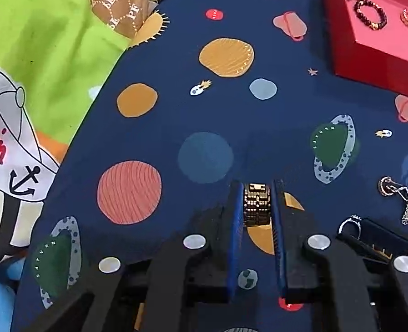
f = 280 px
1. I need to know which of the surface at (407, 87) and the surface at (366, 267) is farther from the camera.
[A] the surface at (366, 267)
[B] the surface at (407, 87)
[B] the surface at (407, 87)
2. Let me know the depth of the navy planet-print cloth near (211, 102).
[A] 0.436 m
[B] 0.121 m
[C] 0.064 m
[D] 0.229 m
[D] 0.229 m
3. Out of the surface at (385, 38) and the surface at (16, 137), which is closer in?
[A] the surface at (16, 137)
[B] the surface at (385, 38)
[A] the surface at (16, 137)
